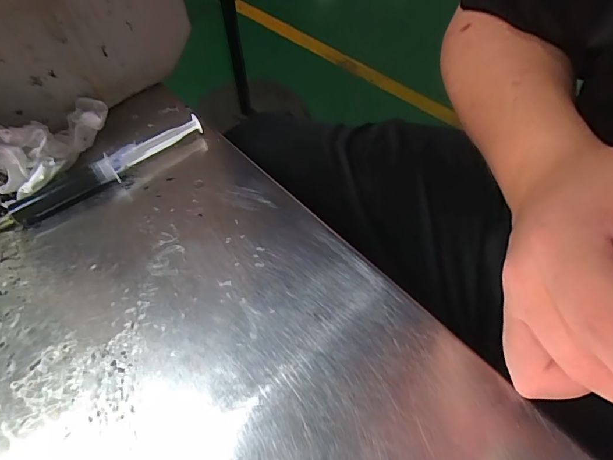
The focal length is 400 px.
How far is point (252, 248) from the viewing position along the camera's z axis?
0.265m

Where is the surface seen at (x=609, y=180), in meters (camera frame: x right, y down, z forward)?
(0.122, -0.020, 0.173)

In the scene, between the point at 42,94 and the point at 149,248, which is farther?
the point at 42,94

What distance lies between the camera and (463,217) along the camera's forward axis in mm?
373

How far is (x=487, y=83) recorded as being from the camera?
286 millimetres

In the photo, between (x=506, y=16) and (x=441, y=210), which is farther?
(x=441, y=210)

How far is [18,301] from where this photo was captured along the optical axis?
247 millimetres

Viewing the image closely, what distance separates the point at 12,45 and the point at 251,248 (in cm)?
21.7

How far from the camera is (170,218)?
0.279 meters

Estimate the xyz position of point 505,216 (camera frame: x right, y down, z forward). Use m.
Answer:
(0.175, -0.012, 0.372)

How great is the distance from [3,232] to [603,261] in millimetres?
349

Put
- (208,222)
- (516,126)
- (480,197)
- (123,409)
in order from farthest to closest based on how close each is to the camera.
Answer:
(480,197), (208,222), (516,126), (123,409)

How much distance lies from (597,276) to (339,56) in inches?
61.46

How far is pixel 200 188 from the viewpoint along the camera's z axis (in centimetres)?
29.4

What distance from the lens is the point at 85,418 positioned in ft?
0.689

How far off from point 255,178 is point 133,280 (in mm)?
112

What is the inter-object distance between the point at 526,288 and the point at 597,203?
4.2 centimetres

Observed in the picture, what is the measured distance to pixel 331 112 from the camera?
1.522m

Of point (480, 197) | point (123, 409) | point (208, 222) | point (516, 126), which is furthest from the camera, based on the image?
point (480, 197)

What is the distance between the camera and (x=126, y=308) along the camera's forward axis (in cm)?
24.6

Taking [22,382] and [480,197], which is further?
[480,197]

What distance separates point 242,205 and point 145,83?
6.85 inches

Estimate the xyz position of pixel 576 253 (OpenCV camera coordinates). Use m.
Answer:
(0.099, 0.009, 0.157)
